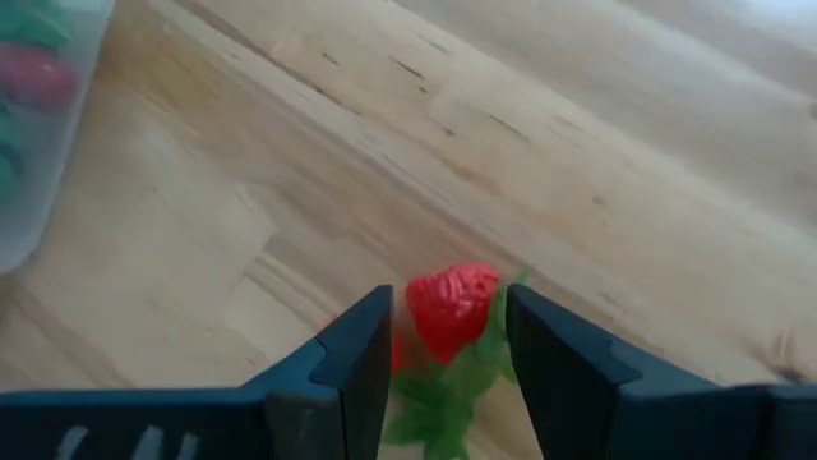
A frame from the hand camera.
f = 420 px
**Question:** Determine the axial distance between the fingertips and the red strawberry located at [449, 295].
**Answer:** 1.4 centimeters

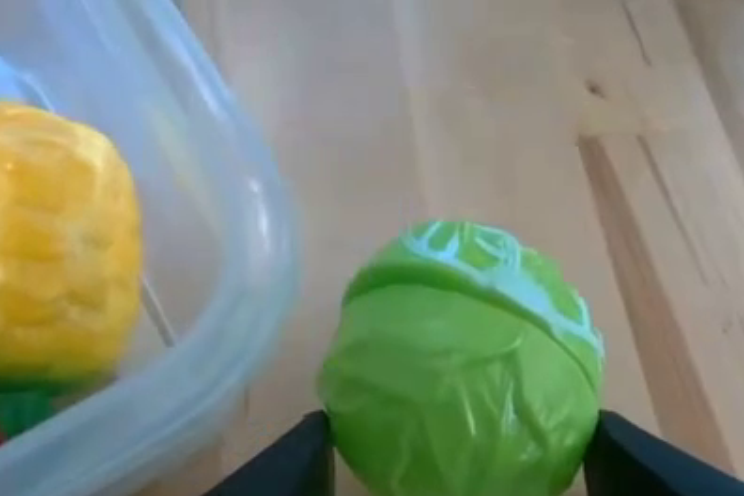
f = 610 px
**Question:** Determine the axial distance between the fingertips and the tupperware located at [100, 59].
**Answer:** 8.7 centimeters

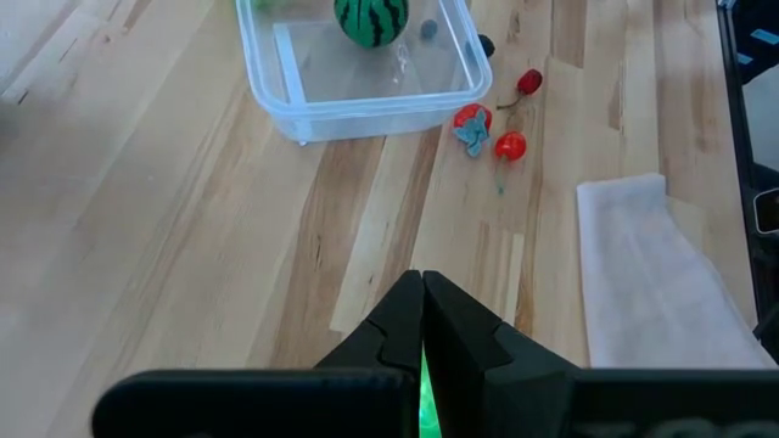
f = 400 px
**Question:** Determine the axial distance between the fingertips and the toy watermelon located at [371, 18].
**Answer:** 25.0 centimeters

